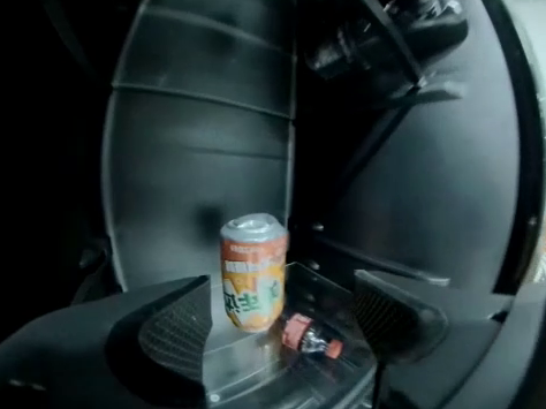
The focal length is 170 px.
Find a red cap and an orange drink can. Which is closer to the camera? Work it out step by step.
Red cap: at (334, 349), depth ≈ 20.0 cm
Orange drink can: at (255, 273), depth ≈ 13.0 cm
Comparison: 13.0 < 20.0
Answer: orange drink can
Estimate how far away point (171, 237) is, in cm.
19.0
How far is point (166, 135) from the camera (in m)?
0.17
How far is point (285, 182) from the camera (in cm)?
27.9
